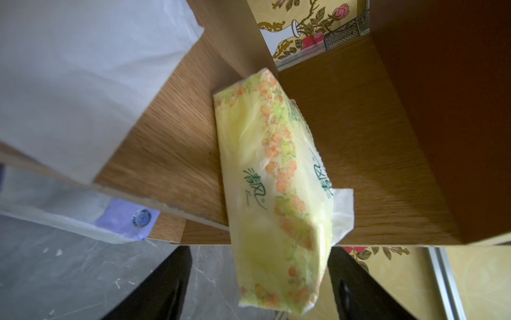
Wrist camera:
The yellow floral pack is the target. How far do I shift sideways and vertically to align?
right 11 millimetres; up 31 millimetres
